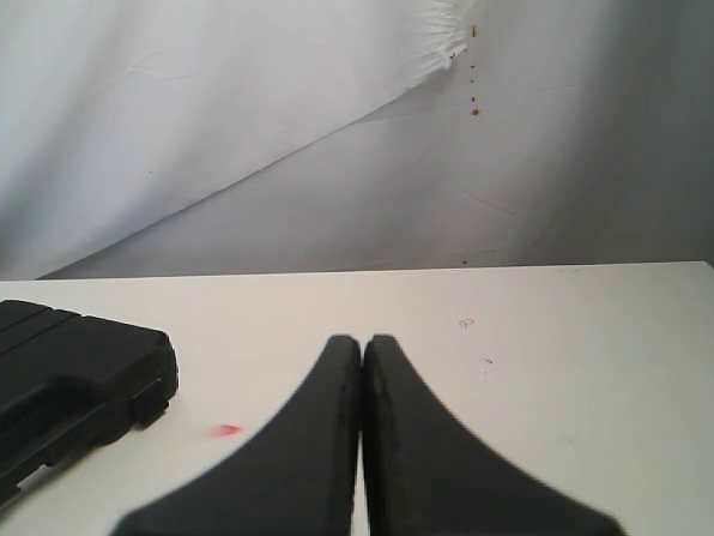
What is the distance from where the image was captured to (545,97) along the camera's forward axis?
2.833ft

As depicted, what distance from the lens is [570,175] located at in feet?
3.001

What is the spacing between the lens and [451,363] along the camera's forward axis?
20.61 inches

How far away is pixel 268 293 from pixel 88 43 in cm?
47.7

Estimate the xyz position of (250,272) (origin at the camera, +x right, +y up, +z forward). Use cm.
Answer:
(-18.0, -0.8, 100.1)

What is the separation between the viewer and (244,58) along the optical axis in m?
0.842

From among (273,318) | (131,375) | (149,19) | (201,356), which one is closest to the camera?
(131,375)

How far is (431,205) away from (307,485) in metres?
0.893

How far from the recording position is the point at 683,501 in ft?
1.236

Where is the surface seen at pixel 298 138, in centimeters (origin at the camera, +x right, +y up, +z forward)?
(-8.9, 19.7, 89.2)

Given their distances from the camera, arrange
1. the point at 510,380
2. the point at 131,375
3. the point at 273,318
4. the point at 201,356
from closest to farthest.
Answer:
1. the point at 131,375
2. the point at 510,380
3. the point at 201,356
4. the point at 273,318

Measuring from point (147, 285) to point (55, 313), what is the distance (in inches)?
6.92

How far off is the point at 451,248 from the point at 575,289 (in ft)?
1.159

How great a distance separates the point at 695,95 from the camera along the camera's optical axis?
856 millimetres

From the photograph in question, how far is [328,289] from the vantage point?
0.666 metres

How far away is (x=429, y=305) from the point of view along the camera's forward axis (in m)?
0.621

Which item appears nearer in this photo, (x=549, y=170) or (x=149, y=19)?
(x=149, y=19)

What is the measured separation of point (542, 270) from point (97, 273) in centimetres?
72.8

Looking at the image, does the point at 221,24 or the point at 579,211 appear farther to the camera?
the point at 579,211

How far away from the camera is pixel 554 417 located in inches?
17.86

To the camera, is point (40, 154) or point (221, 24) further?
point (40, 154)

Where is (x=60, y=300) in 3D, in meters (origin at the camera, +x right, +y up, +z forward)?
(-0.341, -0.037, 0.685)

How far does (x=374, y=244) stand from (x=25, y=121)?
56.1 centimetres
